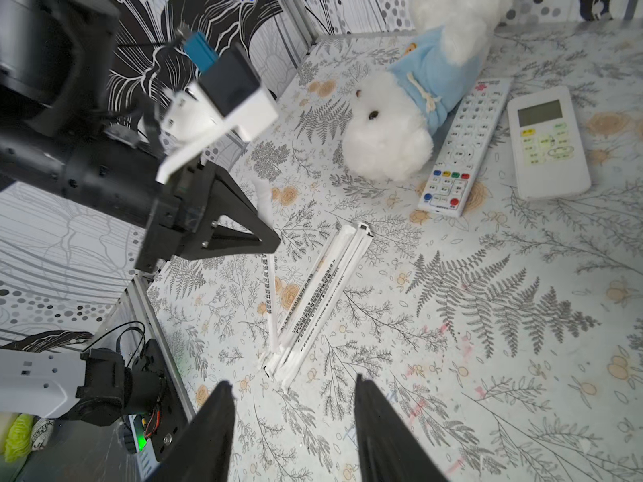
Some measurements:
If the camera rolled a half turn around its lens axis, which side of the image would the long white remote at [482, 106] be on, left or right?
Answer:
Left.
Does the long white remote come before or after the image centre in a right-to-left scan?
Answer:
Before.
